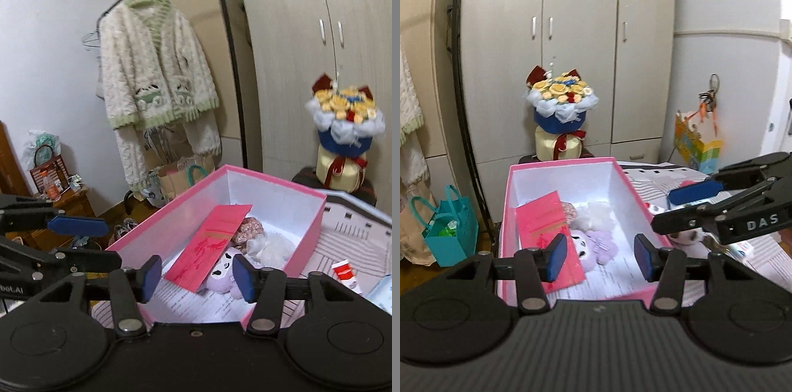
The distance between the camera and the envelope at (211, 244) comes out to 35.9 cm.
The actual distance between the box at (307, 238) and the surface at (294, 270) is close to 4.6 cm.
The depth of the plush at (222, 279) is 31.1 cm.
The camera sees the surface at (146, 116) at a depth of 94.2 cm.
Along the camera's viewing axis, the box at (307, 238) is 27.1 cm out.
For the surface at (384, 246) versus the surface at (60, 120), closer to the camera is the surface at (384, 246).
